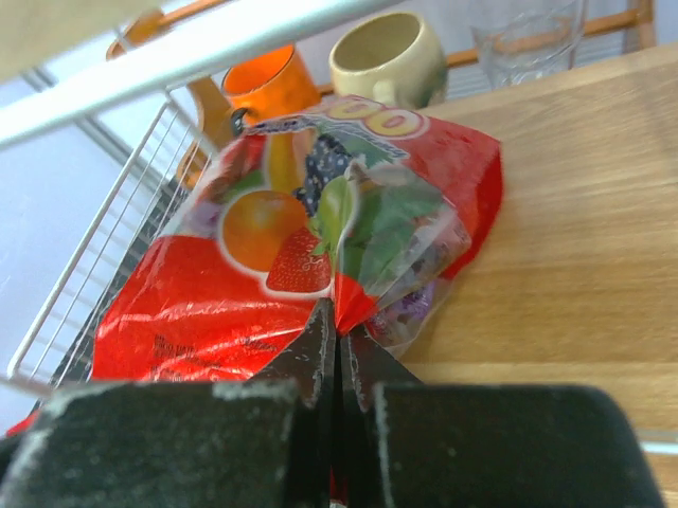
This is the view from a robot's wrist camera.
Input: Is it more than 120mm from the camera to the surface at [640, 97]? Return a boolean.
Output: true
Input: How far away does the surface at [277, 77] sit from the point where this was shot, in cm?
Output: 39.6cm
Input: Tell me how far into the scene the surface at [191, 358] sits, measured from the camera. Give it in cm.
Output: 14.5cm
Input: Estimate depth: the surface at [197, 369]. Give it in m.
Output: 0.143m
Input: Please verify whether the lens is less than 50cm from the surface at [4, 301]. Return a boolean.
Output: false
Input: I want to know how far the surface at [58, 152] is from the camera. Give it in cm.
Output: 72.7cm
